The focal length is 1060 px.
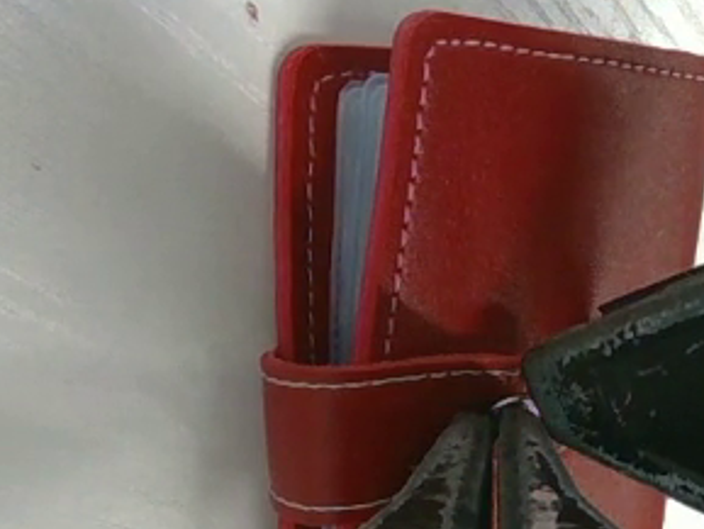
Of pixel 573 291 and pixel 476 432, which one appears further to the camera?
pixel 573 291

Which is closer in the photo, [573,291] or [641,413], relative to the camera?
[641,413]

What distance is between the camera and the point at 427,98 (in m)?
0.127

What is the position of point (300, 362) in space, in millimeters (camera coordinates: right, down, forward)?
(-6, 13, 146)

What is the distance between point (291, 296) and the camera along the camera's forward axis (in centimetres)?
14.4

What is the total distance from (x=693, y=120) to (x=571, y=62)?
0.032 m

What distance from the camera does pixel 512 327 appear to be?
0.146m

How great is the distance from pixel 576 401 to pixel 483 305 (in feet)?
0.060

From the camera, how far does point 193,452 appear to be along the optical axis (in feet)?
0.483

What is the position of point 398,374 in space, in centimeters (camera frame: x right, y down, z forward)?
(0.6, 1.4, 13.5)

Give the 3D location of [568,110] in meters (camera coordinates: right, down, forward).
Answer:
(0.030, -0.021, 0.142)

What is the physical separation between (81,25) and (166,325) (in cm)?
3.9

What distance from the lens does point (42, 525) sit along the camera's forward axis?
0.137m

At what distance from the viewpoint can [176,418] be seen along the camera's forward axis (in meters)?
0.145

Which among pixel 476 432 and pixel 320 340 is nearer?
pixel 476 432

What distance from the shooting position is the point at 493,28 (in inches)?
5.14

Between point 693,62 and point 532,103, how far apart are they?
3.7 cm

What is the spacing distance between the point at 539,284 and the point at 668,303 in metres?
0.026

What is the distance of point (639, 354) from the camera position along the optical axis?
127 mm

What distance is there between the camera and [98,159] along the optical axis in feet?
0.430

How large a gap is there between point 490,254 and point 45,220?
55mm
